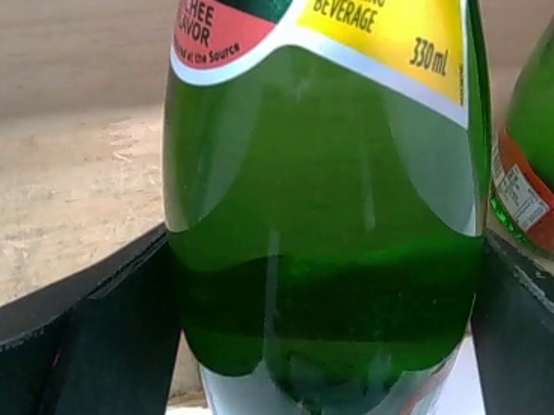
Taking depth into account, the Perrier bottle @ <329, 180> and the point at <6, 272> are 0.133 metres apart.
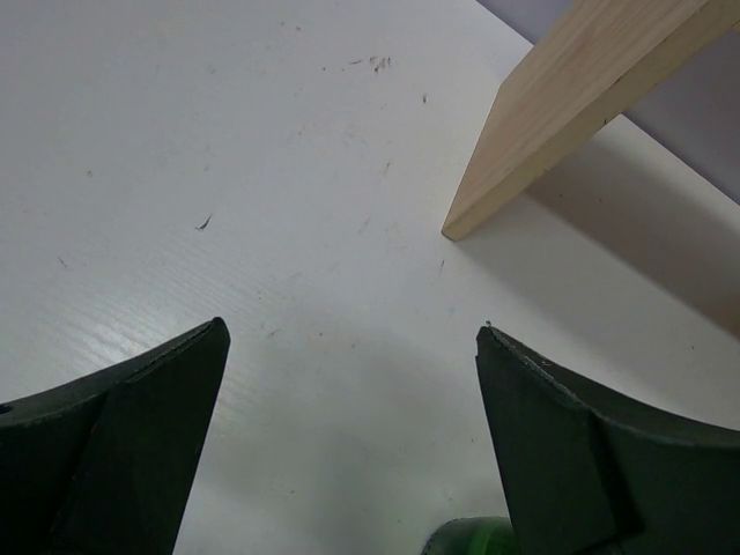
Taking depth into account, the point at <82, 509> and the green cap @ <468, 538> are 0.203 metres apart.
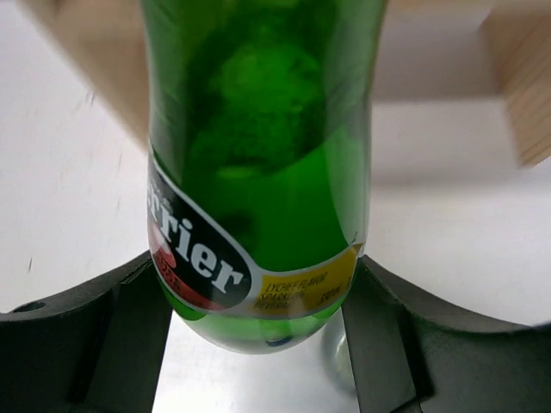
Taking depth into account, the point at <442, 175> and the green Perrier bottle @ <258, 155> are 0.341 metres apart.
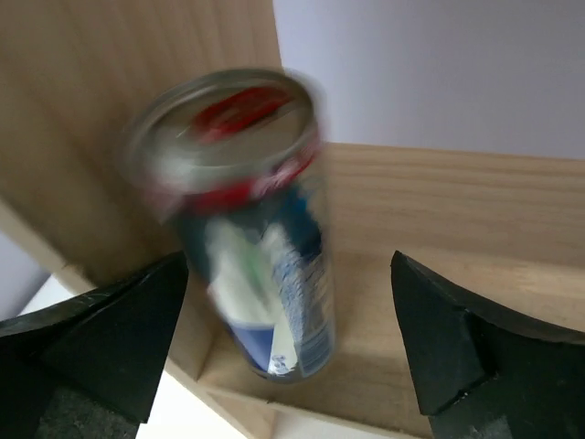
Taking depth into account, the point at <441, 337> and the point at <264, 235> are 0.053 metres apart.
